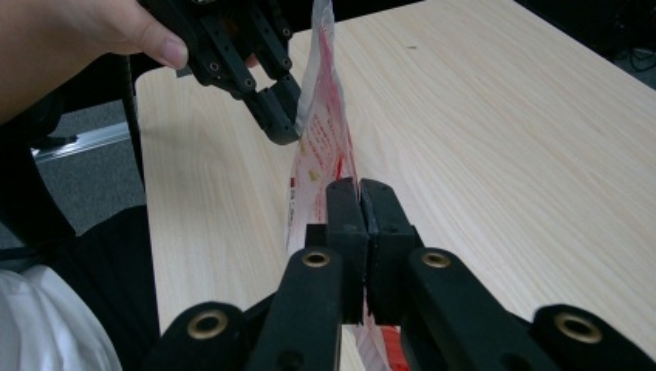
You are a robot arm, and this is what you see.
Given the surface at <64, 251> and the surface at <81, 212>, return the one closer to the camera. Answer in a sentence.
That would be the surface at <64, 251>.
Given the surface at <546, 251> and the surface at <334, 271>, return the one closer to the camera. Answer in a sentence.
That would be the surface at <334, 271>.
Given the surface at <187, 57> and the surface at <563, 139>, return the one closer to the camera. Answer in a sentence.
That would be the surface at <187, 57>.
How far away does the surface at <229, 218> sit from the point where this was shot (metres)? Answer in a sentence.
It's about 0.324 m away.
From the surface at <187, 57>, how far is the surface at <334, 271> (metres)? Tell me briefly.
Approximately 0.187 m.
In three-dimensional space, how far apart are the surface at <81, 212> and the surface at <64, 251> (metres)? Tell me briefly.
Straight line: 0.830 m.
